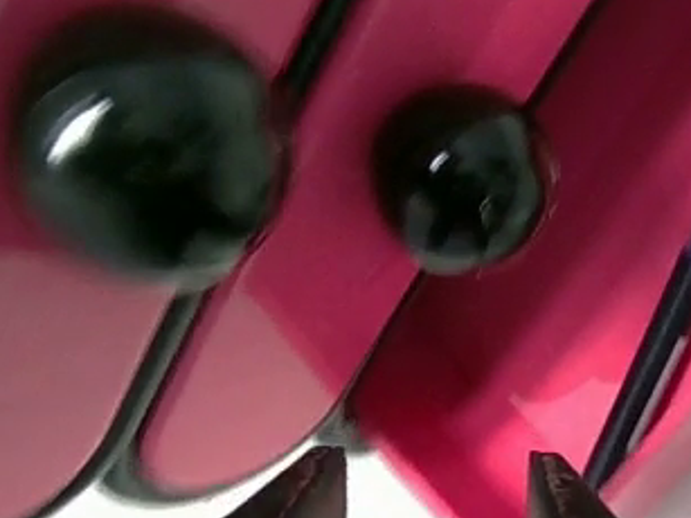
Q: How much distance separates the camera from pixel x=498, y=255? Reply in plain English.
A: Maybe 0.142 m.
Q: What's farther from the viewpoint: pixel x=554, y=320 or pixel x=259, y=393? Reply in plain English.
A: Pixel x=554, y=320, I'd say.
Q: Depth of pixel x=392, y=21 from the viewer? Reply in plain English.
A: 0.130 m.
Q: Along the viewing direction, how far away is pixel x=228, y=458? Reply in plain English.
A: 0.186 m from the camera.
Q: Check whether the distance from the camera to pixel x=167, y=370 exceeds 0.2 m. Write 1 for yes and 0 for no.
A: 0
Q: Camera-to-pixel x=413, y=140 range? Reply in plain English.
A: The depth is 0.139 m.
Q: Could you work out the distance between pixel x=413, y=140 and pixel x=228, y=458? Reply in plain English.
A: Close to 0.084 m.
